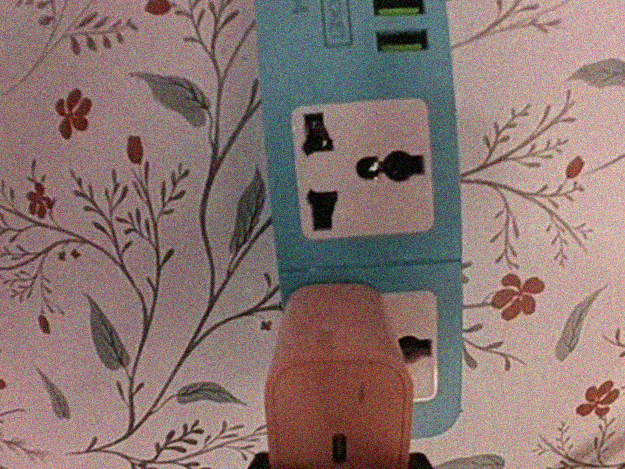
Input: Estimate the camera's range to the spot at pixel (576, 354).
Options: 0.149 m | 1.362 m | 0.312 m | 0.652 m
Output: 0.149 m
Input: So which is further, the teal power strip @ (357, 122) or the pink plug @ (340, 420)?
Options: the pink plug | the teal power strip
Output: the teal power strip
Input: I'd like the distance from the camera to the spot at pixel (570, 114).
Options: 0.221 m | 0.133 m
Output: 0.133 m
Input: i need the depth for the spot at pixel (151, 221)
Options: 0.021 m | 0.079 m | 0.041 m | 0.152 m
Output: 0.152 m
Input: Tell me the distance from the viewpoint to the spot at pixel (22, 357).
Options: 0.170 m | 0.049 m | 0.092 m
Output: 0.170 m
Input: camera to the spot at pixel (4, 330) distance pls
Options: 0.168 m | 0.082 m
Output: 0.168 m
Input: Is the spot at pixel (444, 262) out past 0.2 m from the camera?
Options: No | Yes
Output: No
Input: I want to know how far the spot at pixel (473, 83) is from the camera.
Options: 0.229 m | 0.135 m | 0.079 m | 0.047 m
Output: 0.135 m
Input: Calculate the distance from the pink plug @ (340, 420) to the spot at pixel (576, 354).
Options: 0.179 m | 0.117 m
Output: 0.117 m
